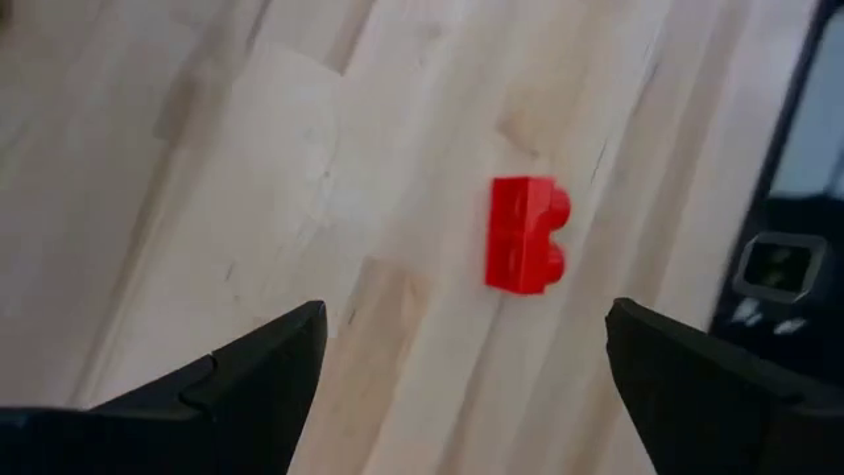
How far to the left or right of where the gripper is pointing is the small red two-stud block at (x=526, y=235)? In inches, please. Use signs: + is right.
1.7
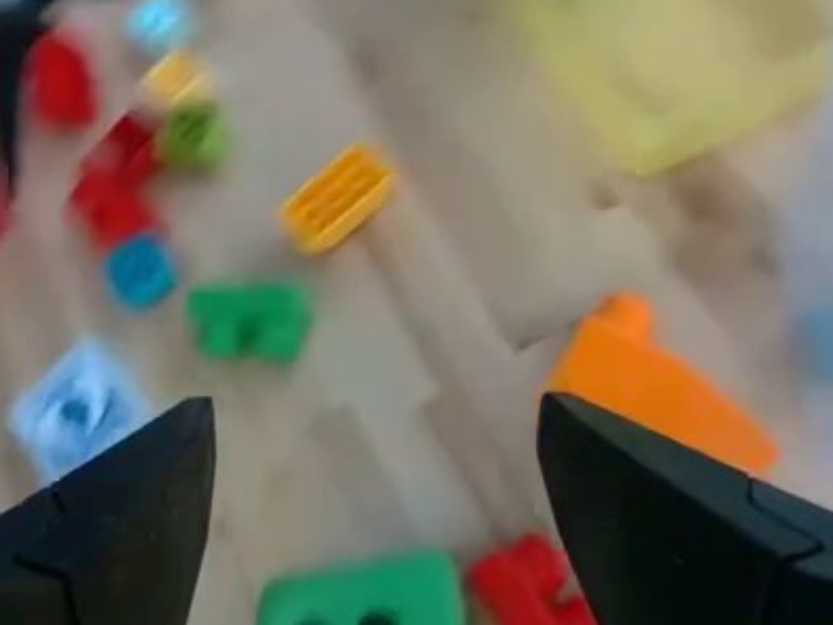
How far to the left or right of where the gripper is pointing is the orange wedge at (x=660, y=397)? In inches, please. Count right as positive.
5.3
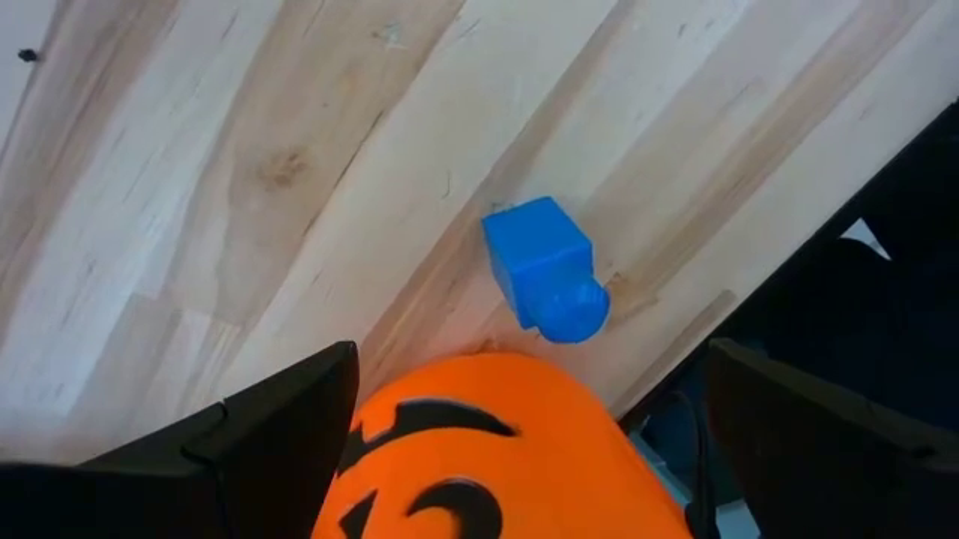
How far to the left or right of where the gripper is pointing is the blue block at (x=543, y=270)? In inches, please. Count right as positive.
0.4
